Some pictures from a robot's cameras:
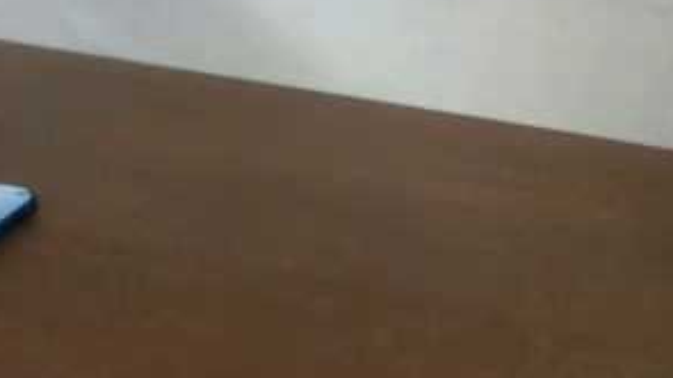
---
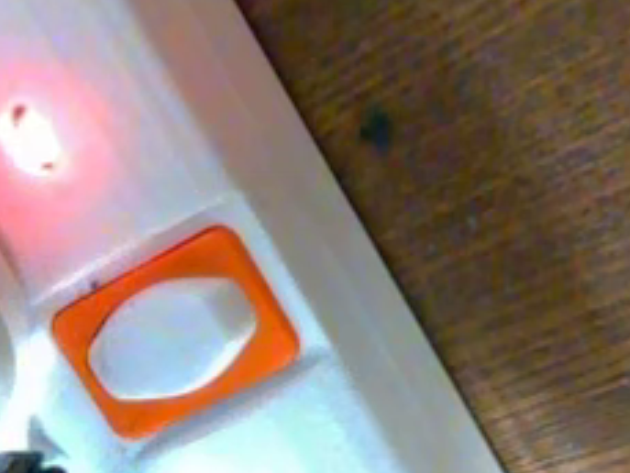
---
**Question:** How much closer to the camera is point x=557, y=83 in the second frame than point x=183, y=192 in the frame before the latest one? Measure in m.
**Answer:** 0.406m

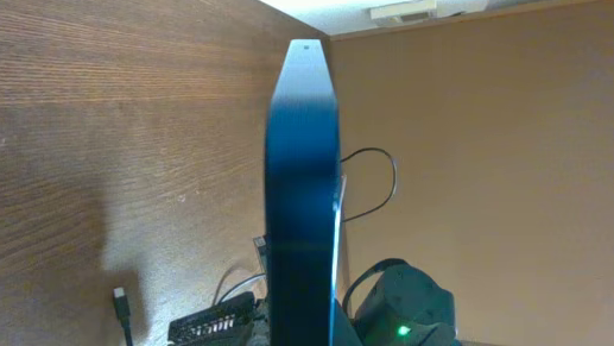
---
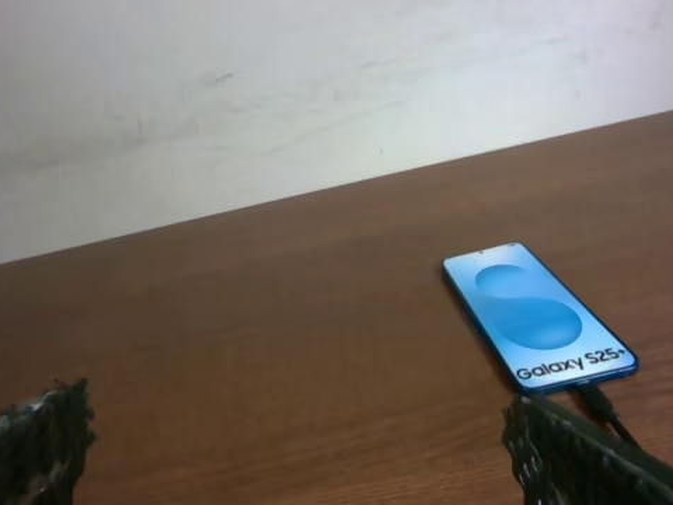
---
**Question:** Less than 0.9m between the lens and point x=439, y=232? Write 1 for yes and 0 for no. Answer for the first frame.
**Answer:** 1

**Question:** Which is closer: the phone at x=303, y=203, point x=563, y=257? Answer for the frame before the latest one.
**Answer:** the phone at x=303, y=203

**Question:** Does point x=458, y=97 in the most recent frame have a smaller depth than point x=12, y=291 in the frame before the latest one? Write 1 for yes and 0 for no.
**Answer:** 0

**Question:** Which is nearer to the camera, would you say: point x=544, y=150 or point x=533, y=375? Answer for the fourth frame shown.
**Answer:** point x=533, y=375

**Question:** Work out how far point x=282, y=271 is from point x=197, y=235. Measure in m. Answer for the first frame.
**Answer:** 0.062m

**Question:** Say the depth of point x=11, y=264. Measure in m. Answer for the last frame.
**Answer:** 0.612m

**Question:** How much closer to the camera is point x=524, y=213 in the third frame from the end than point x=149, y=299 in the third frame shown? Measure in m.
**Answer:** 0.260m

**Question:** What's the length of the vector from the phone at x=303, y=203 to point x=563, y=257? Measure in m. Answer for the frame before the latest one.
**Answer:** 1.038m

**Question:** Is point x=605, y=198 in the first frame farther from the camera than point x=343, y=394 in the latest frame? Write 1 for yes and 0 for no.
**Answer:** 1

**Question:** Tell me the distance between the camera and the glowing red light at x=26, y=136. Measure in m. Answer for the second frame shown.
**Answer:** 0.088m

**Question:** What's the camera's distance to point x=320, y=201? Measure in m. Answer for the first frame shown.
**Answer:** 0.492m

